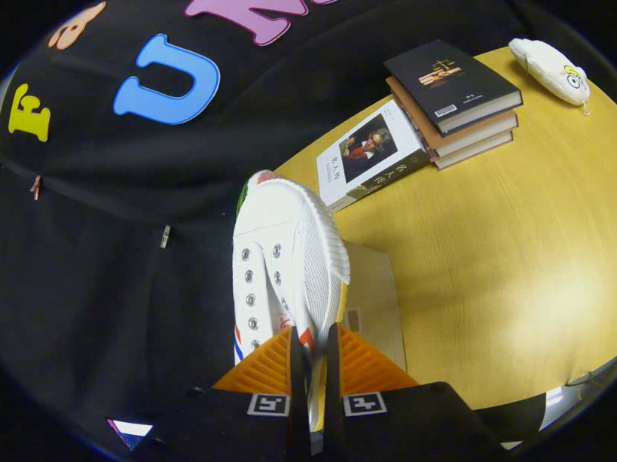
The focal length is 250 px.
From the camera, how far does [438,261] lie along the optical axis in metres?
0.373

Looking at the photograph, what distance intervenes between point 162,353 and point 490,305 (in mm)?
1094

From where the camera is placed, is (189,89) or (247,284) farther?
(189,89)

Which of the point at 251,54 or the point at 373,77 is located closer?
the point at 251,54

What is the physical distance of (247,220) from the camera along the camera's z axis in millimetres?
176

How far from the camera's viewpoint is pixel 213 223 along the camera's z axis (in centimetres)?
112.8

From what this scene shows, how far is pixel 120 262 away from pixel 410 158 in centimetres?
110.4

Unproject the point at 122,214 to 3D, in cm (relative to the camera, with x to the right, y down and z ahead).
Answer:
(-84.8, -8.6, 89.1)

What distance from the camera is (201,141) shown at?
74.3 cm

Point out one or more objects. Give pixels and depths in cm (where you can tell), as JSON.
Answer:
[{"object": "cover", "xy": [373, 153], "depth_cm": 46.0}, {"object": "white shoe", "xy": [283, 259], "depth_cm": 14.9}, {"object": "yellow wooden table", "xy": [528, 267], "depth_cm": 25.2}, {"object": "small white plush toy", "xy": [551, 71]}]

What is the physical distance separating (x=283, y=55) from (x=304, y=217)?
2.079 feet

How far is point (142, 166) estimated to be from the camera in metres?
0.771

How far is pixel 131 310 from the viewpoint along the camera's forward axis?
766 millimetres

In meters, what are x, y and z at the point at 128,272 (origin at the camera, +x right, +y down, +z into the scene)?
(-0.760, 0.199, 0.826)

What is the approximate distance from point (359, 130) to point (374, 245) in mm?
299

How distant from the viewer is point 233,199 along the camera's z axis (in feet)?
3.416

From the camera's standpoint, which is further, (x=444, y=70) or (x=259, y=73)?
(x=259, y=73)

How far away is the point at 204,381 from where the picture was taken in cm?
80.8
